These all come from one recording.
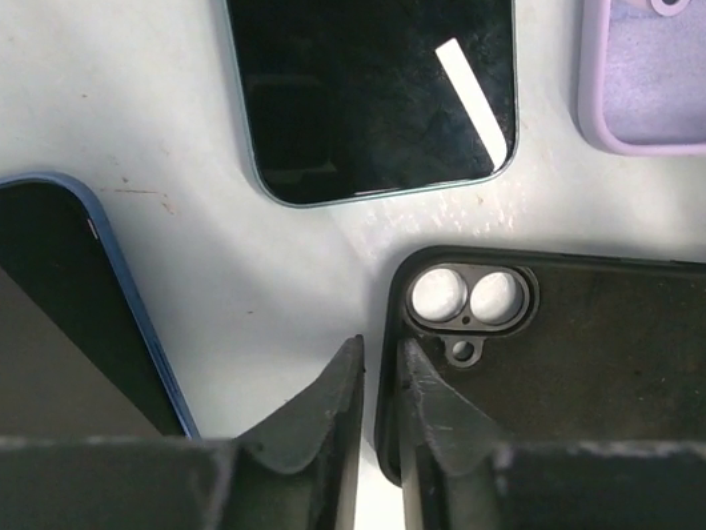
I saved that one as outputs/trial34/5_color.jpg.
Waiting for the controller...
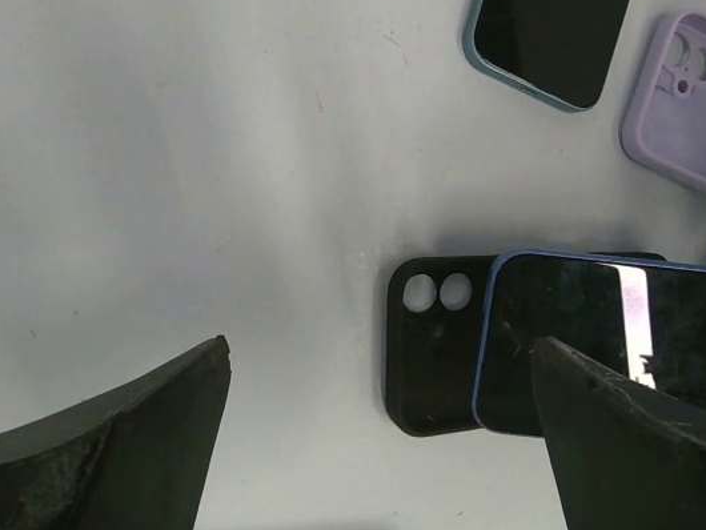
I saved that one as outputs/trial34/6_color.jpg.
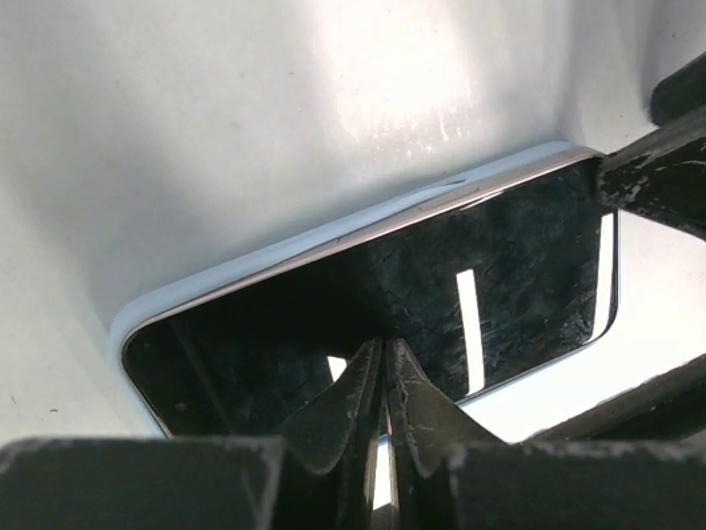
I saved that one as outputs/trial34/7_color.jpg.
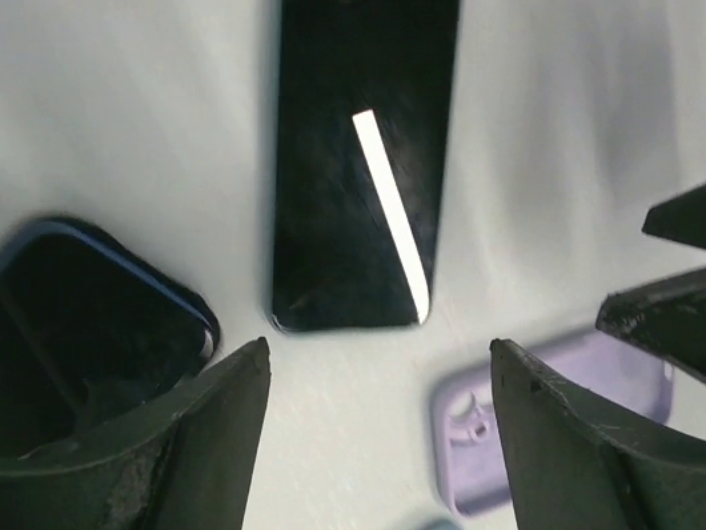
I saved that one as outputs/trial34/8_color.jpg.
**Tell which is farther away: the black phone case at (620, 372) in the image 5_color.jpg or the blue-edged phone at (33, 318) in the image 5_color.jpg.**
black phone case

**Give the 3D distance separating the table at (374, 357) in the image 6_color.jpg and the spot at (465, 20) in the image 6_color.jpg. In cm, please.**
14.5

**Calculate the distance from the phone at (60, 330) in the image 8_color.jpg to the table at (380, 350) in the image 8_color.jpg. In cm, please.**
11.7

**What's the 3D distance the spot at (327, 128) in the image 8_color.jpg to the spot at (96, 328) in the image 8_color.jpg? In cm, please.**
10.2

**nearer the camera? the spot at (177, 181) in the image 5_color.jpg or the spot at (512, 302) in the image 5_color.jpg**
spot at (177, 181) in the image 5_color.jpg

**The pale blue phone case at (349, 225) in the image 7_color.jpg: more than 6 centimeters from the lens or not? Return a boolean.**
true

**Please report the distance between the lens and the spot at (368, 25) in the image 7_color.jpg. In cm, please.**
13.1

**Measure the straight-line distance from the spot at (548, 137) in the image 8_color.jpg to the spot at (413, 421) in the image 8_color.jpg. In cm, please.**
14.0

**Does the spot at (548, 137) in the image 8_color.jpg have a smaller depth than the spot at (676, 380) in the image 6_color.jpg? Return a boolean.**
false

